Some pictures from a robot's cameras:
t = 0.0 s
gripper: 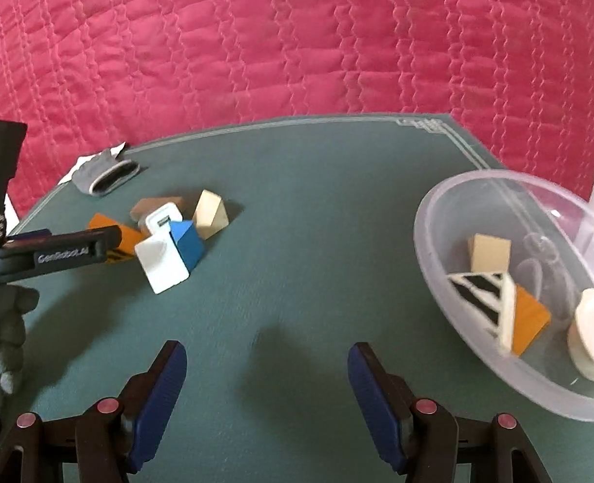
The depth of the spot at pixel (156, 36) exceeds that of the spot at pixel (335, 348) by 26.1 cm.
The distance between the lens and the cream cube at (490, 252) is 18.3 cm.
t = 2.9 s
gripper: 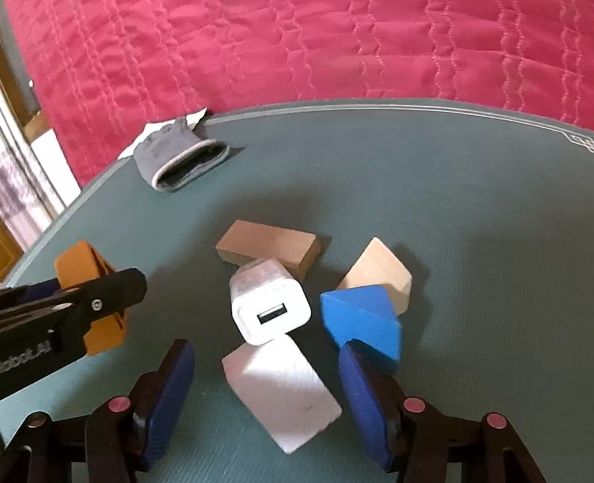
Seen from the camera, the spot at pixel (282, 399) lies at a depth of 10.0 cm.
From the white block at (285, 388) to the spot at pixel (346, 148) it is 22.9 cm.
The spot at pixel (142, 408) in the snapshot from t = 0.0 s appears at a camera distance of 6.4 cm.
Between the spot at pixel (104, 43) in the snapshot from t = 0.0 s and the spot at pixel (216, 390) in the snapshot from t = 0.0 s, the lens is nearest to the spot at pixel (216, 390) in the snapshot from t = 0.0 s.
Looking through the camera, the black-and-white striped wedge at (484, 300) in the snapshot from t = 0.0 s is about 12.6 cm away.
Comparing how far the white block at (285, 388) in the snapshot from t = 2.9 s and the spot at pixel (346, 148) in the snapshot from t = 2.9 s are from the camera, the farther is the spot at pixel (346, 148) in the snapshot from t = 2.9 s.
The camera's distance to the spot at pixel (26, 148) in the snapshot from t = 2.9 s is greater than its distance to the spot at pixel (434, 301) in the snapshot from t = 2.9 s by 102.5 cm.
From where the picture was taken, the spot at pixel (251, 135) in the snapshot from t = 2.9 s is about 34.5 cm away.
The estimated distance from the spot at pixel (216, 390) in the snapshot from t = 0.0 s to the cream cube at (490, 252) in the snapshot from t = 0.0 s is 20.1 cm.
